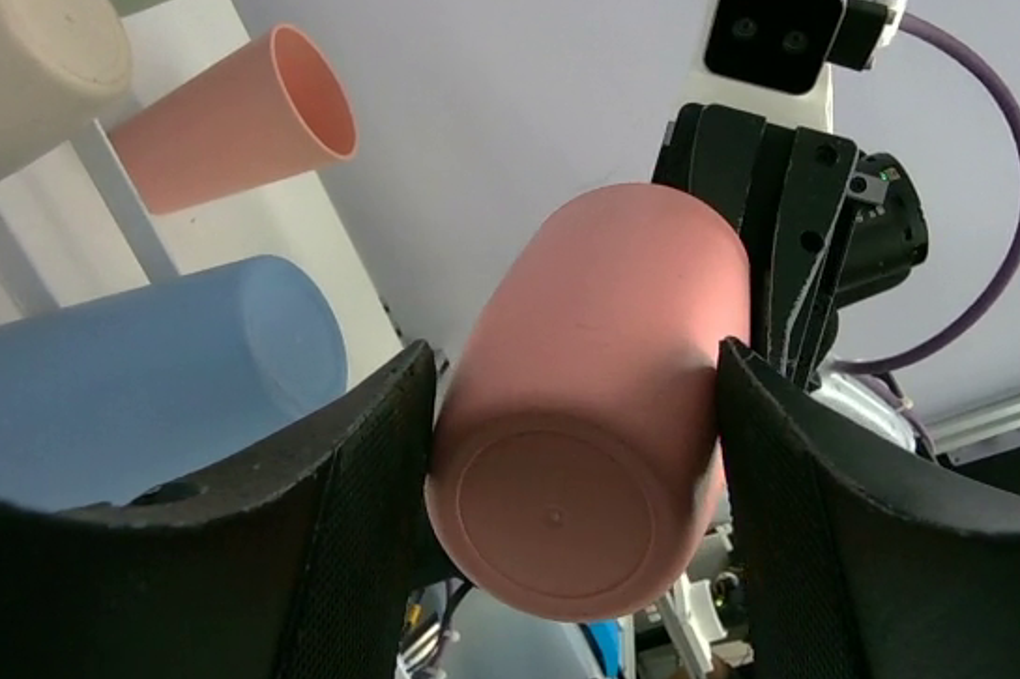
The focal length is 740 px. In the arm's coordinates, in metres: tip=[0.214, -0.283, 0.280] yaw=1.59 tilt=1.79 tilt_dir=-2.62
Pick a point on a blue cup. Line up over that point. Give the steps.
Blue cup: pixel (105, 399)
Where the gripper would land: (571, 354)
Offset right in the picture ~ -0.020 m
Offset up in the picture ~ 0.057 m, after correcting for the viewing angle (in raw pixels, the point is below the landing spot)
Picture right, in the arm's axes = (cos(yaw), sin(yaw)) = (cos(1.59), sin(1.59)) = (-0.019, 1.000)
Picture up, in the arm's axes = (-sin(yaw), cos(yaw)) = (-1.000, -0.019)
Move = offset right * picture right + offset up * picture up = -0.020 * (-0.019, 1.000) + 0.057 * (-1.000, -0.019) = (-0.057, -0.021) m
New position = tip + move = (0.214, -0.283) + (-0.057, -0.021) = (0.157, -0.304) m
Length of the move = sqrt((-0.057)**2 + (-0.021)**2) = 0.061 m
Lined up already (within 0.02 m)? 0.061 >= 0.02, so no
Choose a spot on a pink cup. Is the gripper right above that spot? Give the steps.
Pink cup: pixel (575, 483)
Where the gripper would land: (571, 354)
Offset right in the picture ~ 0.013 m
Offset up in the picture ~ -0.023 m
Picture right, in the arm's axes = (cos(yaw), sin(yaw)) = (cos(1.59), sin(1.59)) = (-0.019, 1.000)
Picture up, in the arm's axes = (-sin(yaw), cos(yaw)) = (-1.000, -0.019)
Move = offset right * picture right + offset up * picture up = 0.013 * (-0.019, 1.000) + (-0.023) * (-1.000, -0.019) = (0.023, 0.013) m
New position = tip + move = (0.214, -0.283) + (0.023, 0.013) = (0.237, -0.270) m
Length of the move = sqrt(0.023**2 + 0.013**2) = 0.026 m
Lined up (within 0.02 m)? 0.026 >= 0.02, so no
